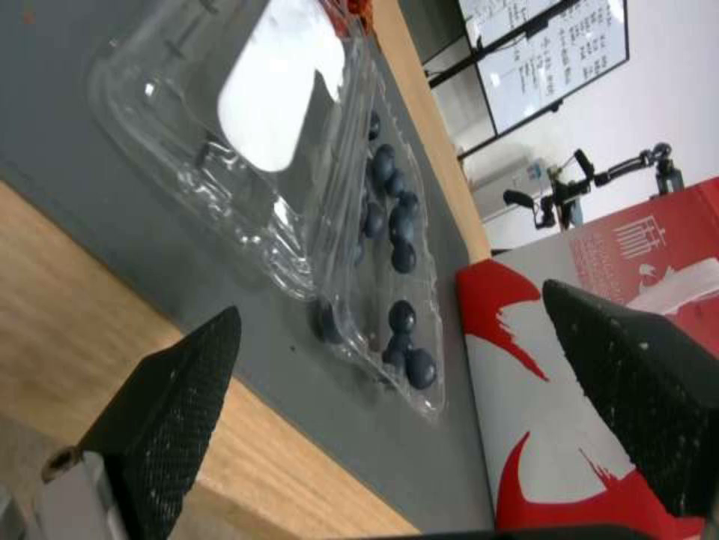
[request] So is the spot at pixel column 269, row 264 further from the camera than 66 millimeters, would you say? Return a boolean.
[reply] True
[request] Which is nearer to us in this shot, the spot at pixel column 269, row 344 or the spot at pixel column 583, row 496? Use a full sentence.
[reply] In the depth comparison of the spot at pixel column 269, row 344 and the spot at pixel column 583, row 496, the closer one is the spot at pixel column 269, row 344.
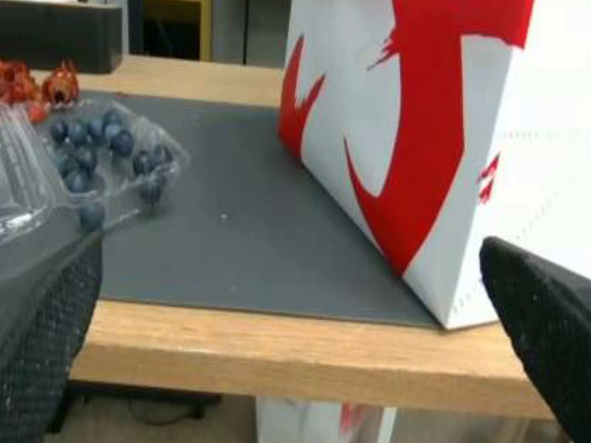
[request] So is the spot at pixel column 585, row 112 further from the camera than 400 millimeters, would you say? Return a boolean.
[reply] False
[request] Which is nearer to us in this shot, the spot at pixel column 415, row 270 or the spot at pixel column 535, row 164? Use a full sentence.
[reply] In the depth comparison of the spot at pixel column 415, row 270 and the spot at pixel column 535, row 164, the closer one is the spot at pixel column 535, row 164.
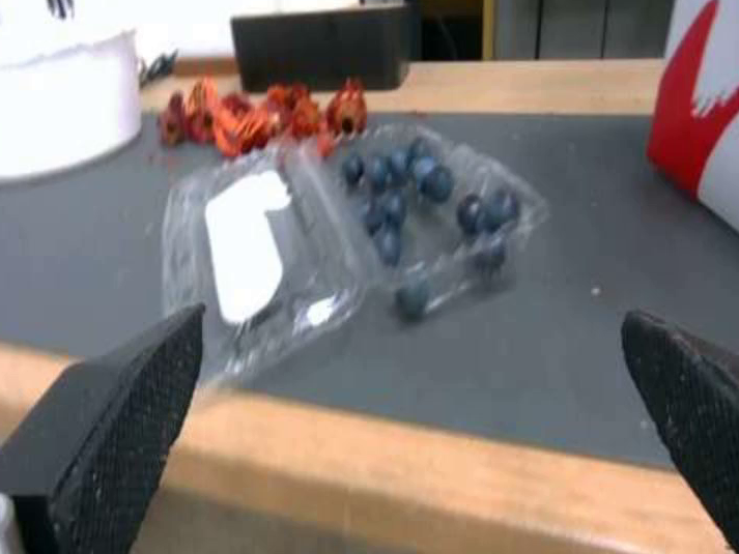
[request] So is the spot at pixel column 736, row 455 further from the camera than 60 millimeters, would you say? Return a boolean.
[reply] True
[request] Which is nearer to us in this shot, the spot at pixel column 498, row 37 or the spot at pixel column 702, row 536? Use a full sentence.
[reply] In the depth comparison of the spot at pixel column 498, row 37 and the spot at pixel column 702, row 536, the closer one is the spot at pixel column 702, row 536.
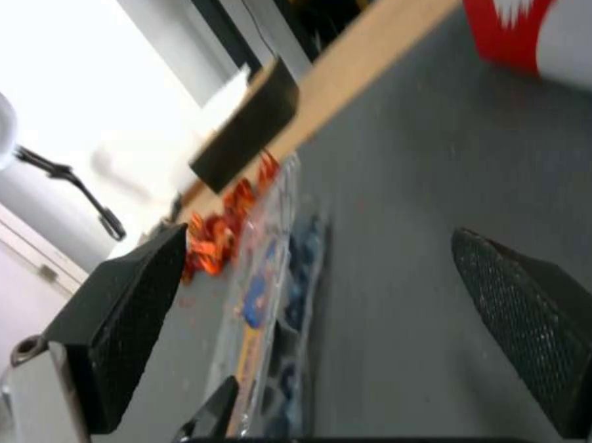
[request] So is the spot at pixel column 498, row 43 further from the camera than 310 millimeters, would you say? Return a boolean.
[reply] False
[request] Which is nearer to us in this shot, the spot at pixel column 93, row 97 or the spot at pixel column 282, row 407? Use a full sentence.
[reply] In the depth comparison of the spot at pixel column 93, row 97 and the spot at pixel column 282, row 407, the closer one is the spot at pixel column 282, row 407.
